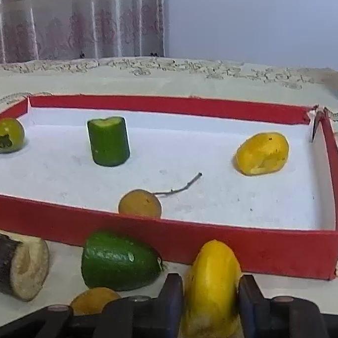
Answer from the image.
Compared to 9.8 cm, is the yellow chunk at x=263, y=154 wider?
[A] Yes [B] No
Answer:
B
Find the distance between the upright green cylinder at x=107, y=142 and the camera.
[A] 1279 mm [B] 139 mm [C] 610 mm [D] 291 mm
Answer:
D
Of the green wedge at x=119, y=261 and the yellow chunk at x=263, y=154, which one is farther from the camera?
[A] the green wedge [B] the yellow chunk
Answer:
B
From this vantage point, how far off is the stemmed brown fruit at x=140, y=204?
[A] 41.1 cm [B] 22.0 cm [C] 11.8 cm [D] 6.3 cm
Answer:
B
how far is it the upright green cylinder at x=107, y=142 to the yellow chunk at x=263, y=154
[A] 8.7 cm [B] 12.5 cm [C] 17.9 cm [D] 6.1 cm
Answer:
B
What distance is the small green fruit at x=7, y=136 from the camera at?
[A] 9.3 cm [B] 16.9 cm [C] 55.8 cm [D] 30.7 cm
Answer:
D
